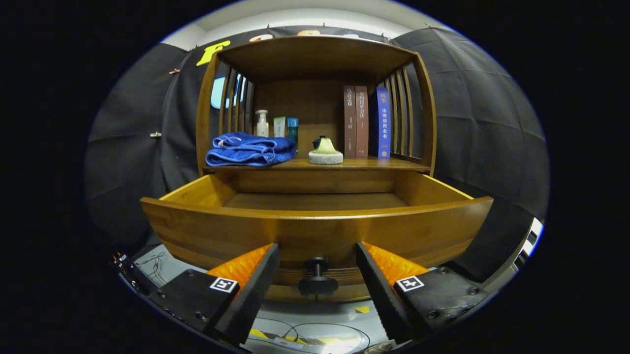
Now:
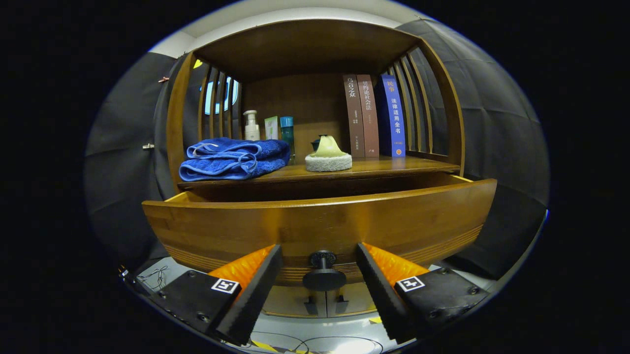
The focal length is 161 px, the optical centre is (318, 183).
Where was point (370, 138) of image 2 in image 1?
[361, 141]
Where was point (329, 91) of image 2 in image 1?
[331, 97]
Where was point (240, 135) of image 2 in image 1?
[250, 130]
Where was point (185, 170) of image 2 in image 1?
[211, 157]
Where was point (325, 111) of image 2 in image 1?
[326, 114]
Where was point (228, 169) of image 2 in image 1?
[251, 158]
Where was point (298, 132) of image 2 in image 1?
[301, 131]
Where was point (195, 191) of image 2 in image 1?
[216, 174]
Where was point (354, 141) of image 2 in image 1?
[347, 142]
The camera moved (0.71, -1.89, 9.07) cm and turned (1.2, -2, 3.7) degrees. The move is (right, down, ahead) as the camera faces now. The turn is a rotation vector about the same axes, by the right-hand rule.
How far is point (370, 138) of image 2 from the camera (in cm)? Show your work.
In image 1: (361, 141)
Lens distortion: too large to triangulate
Depth by eye: about 38.1 cm
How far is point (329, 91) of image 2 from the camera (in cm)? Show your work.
In image 1: (331, 97)
Lens distortion: too large to triangulate
Depth by eye: about 48.7 cm
